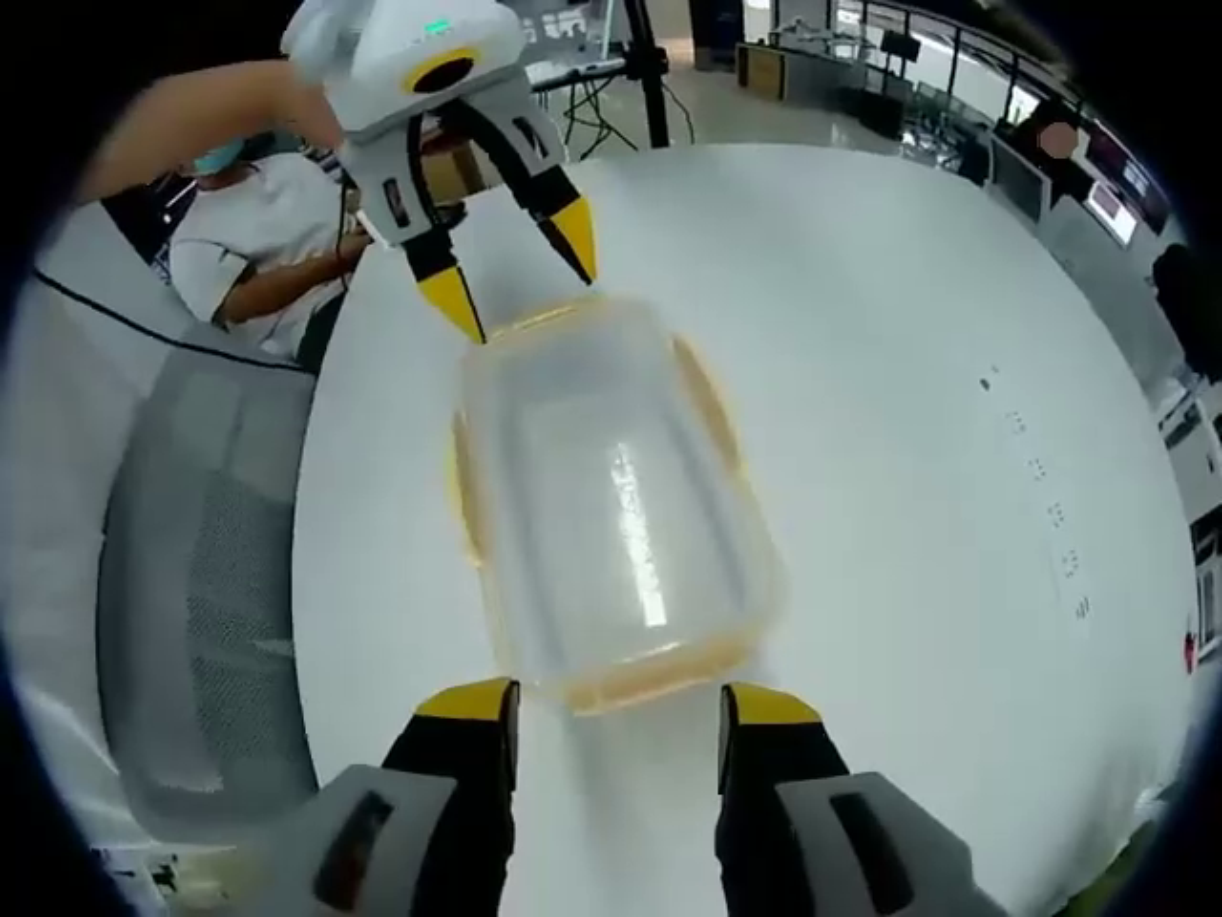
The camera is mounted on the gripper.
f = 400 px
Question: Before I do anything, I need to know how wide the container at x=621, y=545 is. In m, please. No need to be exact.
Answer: About 0.16 m across.

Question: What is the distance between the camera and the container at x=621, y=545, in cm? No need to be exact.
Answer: It's roughly 21 cm from the lens.

